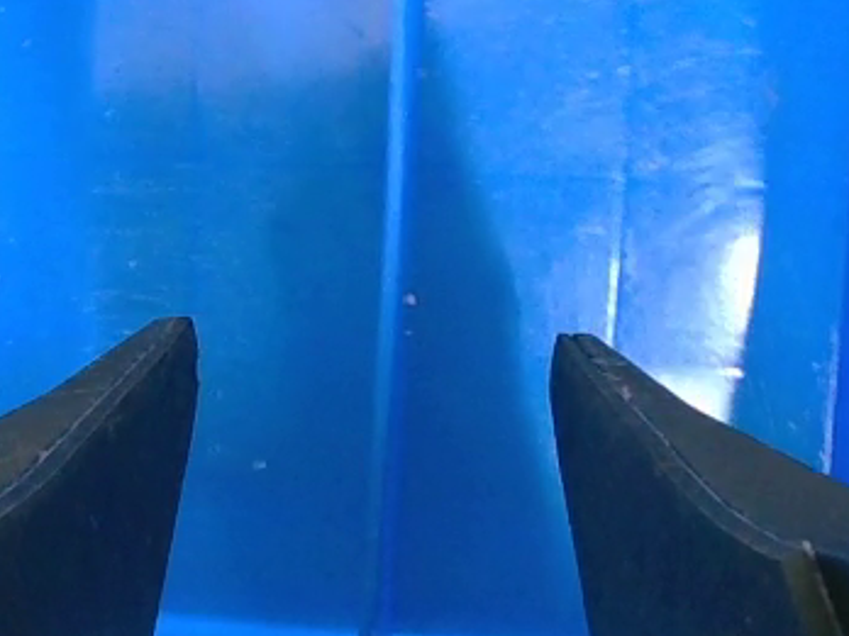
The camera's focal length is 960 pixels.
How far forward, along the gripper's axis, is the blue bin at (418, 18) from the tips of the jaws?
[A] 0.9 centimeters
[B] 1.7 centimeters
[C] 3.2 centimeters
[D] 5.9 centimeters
D
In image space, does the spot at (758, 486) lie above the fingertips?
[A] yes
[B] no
B
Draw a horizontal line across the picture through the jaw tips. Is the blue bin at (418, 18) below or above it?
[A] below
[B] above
B
